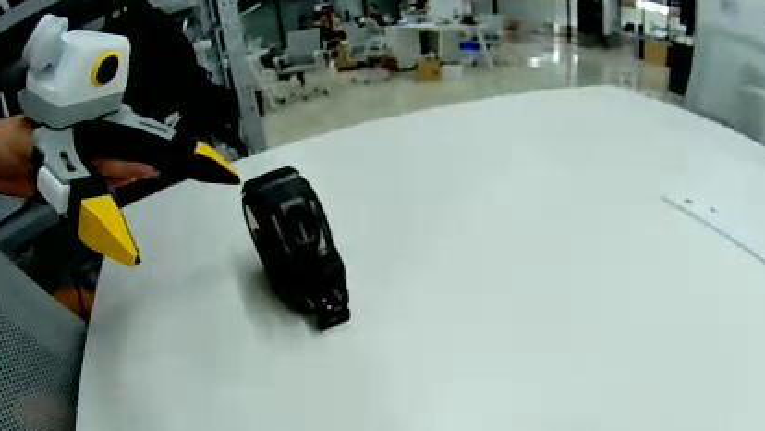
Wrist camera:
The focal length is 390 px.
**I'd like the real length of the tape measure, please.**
Approx. 12.3 centimetres

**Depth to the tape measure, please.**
Approx. 26.3 centimetres

